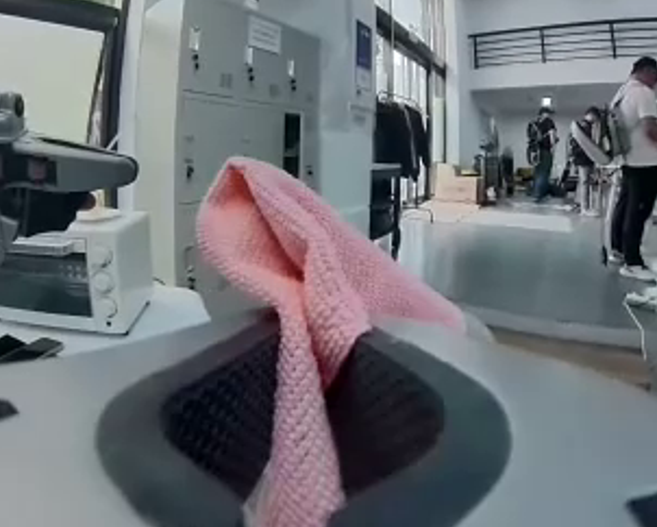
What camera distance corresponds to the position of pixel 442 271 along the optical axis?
8.177 ft

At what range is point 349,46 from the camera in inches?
95.84

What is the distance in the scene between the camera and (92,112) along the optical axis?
140.2 cm

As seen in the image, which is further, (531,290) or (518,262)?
(518,262)

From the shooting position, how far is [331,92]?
94.20 inches

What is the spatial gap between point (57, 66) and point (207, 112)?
97.3 cm

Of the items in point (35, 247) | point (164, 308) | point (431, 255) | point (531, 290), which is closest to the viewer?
point (35, 247)

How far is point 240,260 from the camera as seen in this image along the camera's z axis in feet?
0.380

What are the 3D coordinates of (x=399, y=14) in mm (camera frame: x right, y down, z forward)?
(1065, -3384, 3629)

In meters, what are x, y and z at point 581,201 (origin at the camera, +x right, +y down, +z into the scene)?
(3.656, -0.638, 4.096)

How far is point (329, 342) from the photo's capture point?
0.106m

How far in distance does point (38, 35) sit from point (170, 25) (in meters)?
0.835

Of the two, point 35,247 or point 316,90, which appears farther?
point 316,90

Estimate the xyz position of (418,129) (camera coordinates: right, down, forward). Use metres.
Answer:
(0.980, -1.363, 3.203)

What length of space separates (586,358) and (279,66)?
210.1 cm

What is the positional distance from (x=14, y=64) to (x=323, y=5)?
87.01 inches

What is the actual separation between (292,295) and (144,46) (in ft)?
5.303

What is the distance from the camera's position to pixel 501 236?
333.1cm

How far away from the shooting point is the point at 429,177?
17.655 ft

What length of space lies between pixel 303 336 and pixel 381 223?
110.43 inches

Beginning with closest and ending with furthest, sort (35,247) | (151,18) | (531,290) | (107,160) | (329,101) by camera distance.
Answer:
(107,160), (35,247), (151,18), (531,290), (329,101)

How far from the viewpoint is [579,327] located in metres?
1.604

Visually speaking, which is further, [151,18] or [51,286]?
[151,18]
